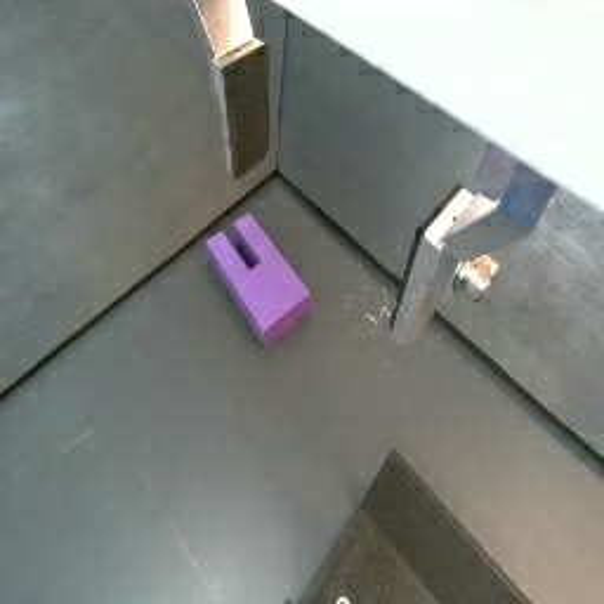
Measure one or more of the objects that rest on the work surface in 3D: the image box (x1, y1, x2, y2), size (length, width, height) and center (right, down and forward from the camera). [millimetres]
purple block: [205, 215, 311, 347]; [101, 54, 20]; [-43, -15, 350] mm

